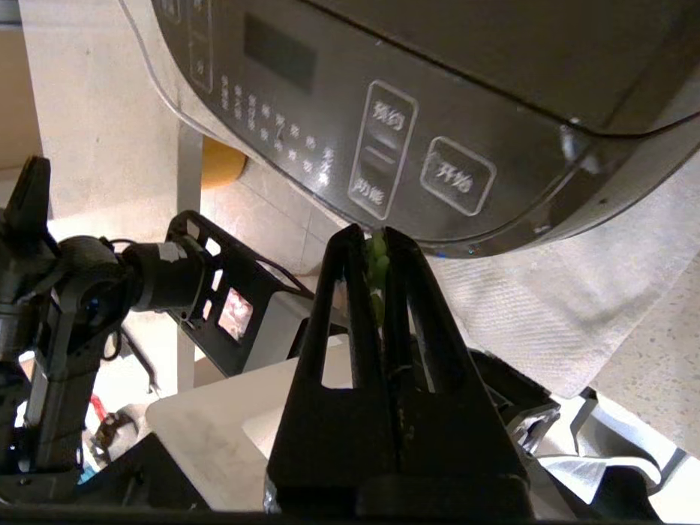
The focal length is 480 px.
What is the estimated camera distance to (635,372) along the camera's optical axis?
32.6cm

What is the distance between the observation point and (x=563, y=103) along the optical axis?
0.12m

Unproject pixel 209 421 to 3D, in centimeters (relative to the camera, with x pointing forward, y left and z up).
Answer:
(30.6, 9.0, -10.2)

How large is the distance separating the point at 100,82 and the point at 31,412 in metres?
0.52

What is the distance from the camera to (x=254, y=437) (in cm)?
31.1

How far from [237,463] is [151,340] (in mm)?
698

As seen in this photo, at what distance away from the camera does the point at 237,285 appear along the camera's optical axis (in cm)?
57.0

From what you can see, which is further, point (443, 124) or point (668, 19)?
point (443, 124)

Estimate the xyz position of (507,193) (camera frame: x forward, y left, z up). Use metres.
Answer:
(0.136, -0.044, 0.019)

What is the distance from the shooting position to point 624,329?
12.33 inches

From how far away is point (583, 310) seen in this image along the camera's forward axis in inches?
12.98

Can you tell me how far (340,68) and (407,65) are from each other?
27 millimetres

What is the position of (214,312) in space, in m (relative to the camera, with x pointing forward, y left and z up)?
(0.595, 0.169, -0.062)

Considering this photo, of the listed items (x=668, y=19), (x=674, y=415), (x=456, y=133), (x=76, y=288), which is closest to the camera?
(x=668, y=19)

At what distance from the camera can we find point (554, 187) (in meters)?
0.13

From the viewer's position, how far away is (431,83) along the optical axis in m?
0.14

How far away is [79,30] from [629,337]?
880 mm

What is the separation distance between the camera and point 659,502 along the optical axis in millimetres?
915

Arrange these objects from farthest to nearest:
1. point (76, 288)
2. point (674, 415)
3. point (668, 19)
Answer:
1. point (76, 288)
2. point (674, 415)
3. point (668, 19)

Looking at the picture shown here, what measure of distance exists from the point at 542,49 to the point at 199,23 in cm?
15.3

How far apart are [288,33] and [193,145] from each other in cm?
55.0

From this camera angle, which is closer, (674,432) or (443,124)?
(443,124)

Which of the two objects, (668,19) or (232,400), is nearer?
(668,19)
